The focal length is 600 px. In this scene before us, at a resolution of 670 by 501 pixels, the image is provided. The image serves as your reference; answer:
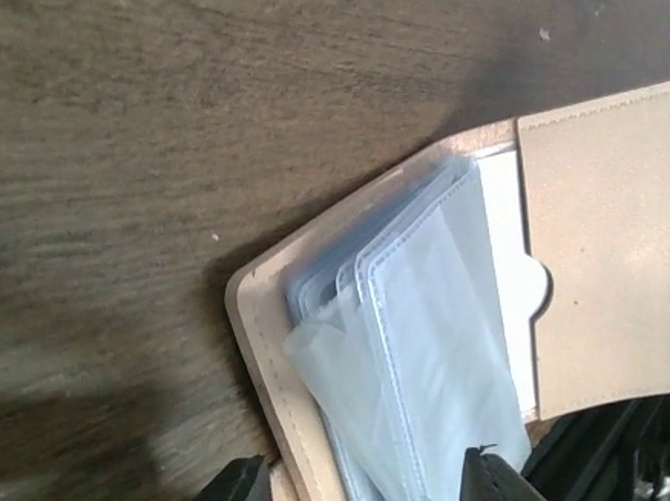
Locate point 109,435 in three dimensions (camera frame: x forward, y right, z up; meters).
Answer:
(0.091, -0.034, -0.028)

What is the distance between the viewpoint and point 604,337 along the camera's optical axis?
0.18 m

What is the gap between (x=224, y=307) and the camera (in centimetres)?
10.6

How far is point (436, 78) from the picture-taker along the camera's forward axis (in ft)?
0.51

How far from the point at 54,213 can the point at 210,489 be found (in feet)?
0.14

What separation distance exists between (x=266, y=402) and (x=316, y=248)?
3.0 cm

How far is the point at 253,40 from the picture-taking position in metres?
0.11

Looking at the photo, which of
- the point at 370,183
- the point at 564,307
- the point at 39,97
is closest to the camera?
the point at 39,97

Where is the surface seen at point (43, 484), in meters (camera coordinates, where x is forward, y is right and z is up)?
(0.083, -0.040, -0.033)

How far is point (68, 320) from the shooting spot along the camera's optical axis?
0.278 feet

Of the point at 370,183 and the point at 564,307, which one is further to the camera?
the point at 564,307

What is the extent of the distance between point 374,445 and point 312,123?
65mm

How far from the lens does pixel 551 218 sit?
16.9cm

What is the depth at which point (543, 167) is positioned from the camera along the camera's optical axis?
0.534 ft

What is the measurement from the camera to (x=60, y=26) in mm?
82

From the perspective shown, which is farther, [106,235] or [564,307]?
[564,307]

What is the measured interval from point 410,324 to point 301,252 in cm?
2.7

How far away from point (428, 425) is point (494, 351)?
0.04 m

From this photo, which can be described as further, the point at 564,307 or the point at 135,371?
the point at 564,307

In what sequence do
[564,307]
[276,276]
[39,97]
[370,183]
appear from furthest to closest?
1. [564,307]
2. [370,183]
3. [276,276]
4. [39,97]

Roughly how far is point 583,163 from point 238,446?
11.8cm

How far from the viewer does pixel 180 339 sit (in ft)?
0.33

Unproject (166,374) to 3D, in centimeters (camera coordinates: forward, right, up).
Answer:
(9.8, -2.7, -2.0)
